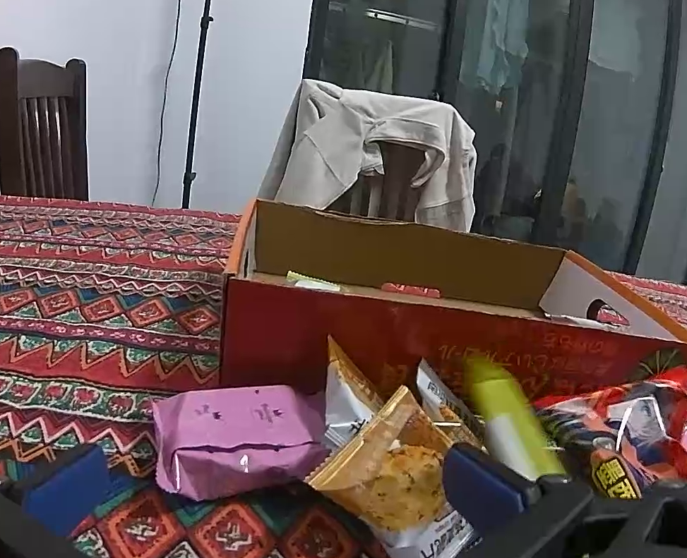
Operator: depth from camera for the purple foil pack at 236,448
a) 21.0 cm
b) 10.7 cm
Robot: a) 21.0 cm
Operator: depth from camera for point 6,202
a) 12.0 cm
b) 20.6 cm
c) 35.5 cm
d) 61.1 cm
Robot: d) 61.1 cm
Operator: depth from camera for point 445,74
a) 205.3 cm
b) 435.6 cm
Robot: a) 205.3 cm
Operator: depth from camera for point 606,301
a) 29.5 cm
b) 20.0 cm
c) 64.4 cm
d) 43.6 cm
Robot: d) 43.6 cm
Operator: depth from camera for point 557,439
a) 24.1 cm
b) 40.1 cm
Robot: a) 24.1 cm
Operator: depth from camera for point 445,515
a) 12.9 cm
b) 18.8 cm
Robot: b) 18.8 cm
